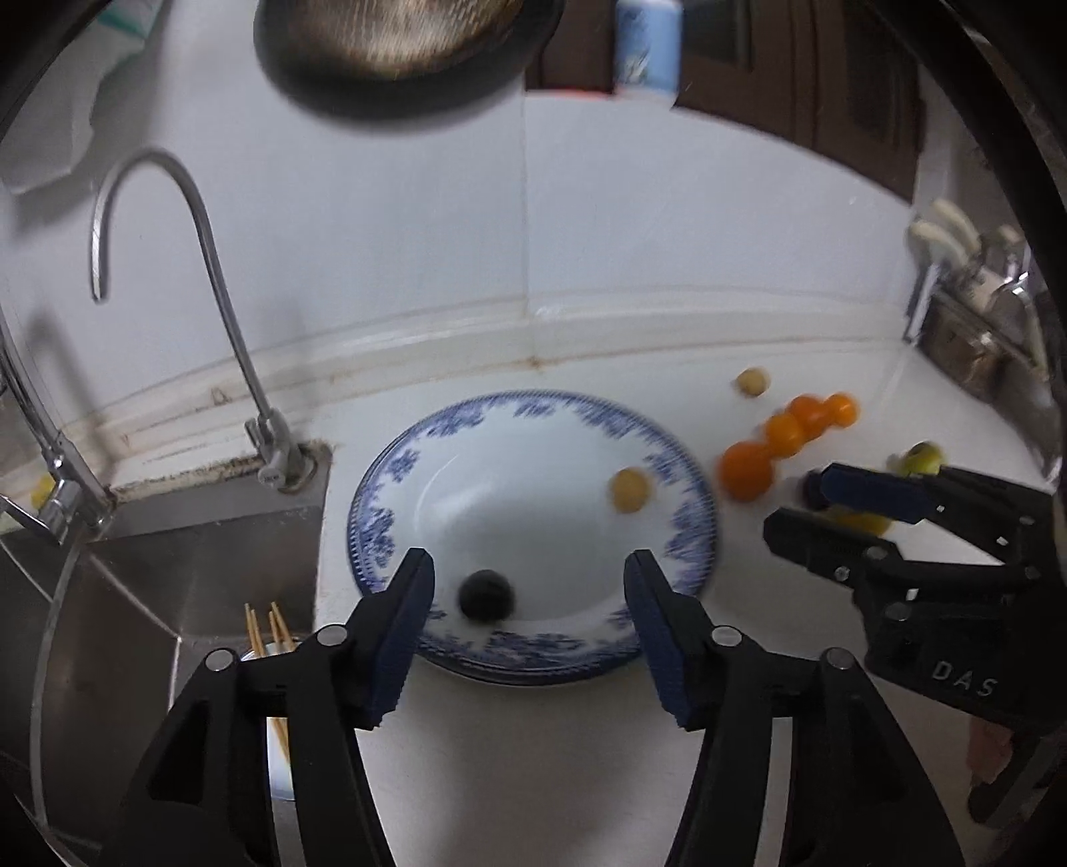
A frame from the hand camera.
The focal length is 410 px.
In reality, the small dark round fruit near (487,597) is 0.027 meters wide.
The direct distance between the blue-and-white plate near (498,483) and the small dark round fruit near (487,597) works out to 0.090 meters.
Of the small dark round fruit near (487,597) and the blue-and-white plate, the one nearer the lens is the small dark round fruit.
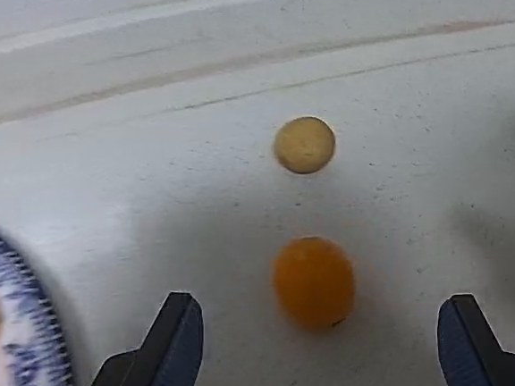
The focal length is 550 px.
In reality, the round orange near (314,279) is 0.029 meters wide.
